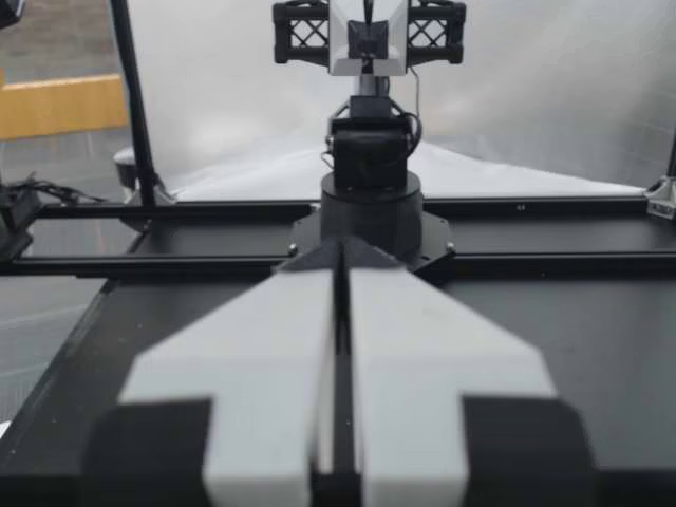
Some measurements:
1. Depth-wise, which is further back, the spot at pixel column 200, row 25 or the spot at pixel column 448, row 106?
the spot at pixel column 448, row 106
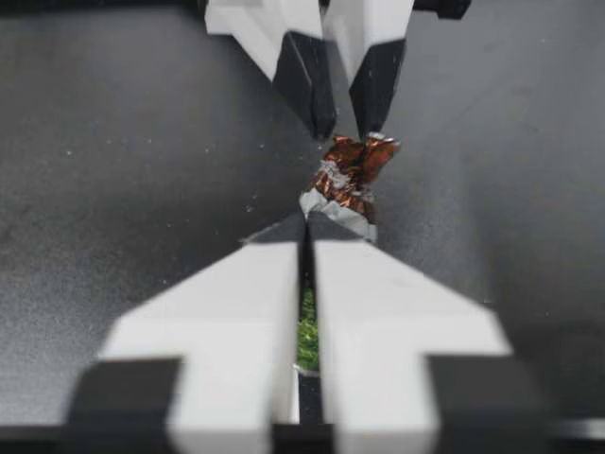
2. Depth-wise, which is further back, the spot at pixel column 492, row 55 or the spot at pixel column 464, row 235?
the spot at pixel column 492, row 55
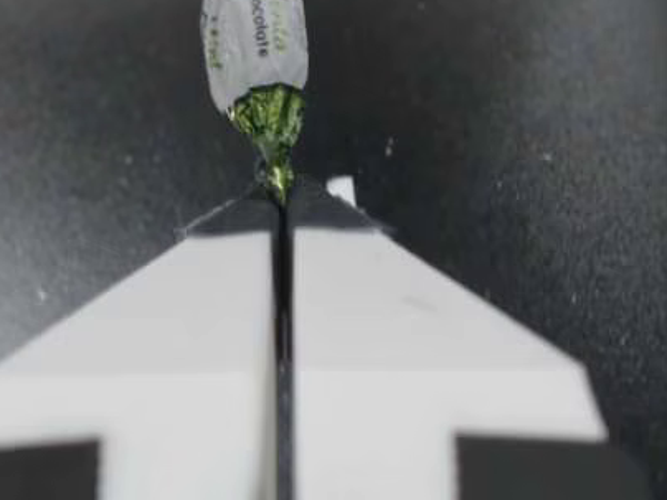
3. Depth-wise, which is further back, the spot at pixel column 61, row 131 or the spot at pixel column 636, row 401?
the spot at pixel column 61, row 131
